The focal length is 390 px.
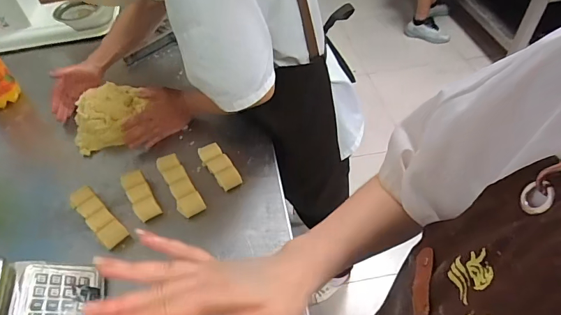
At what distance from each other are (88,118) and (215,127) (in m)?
0.27

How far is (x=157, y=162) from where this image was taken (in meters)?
0.78

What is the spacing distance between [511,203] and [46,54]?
124.5cm

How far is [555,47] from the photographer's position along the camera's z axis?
0.26 metres

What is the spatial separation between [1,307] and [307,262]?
45.4cm

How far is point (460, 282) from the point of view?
26.2cm

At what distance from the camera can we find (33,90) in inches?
45.96

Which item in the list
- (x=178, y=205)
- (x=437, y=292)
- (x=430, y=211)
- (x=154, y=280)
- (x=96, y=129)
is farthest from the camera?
(x=96, y=129)

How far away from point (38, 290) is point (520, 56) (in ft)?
2.13

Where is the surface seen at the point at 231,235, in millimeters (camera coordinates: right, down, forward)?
(-87, 138, 687)

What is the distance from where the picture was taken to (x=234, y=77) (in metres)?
0.60

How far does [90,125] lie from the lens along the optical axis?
829 millimetres

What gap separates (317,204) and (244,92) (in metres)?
0.48

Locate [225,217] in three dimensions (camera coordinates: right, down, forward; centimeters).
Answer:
(-10.2, 11.0, 71.4)

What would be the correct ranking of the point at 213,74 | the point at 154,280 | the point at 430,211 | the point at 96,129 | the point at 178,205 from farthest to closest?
the point at 96,129, the point at 178,205, the point at 213,74, the point at 430,211, the point at 154,280

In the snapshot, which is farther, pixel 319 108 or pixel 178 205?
pixel 319 108

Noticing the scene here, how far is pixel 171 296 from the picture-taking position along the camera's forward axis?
0.979 feet

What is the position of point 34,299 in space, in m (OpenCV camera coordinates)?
(-0.348, 0.201, 0.550)

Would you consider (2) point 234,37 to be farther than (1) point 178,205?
No

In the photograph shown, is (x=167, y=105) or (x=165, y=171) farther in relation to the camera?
(x=167, y=105)

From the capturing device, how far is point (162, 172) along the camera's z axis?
767 millimetres

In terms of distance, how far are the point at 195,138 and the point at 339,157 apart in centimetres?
34.2

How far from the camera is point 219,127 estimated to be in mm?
882
